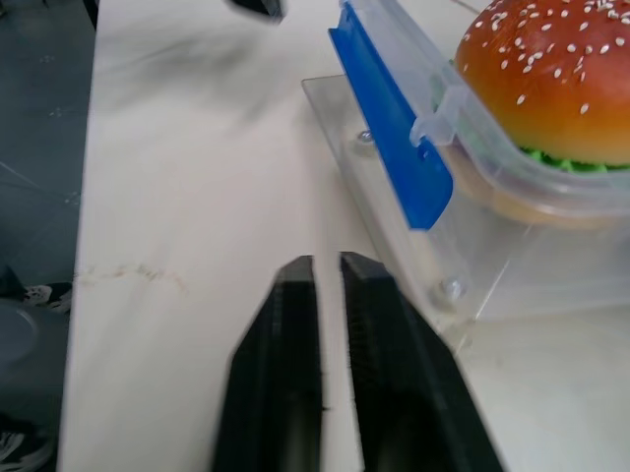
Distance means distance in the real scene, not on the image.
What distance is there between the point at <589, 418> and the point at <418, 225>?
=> They're about 98 millimetres apart.
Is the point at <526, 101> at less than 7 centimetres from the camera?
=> no
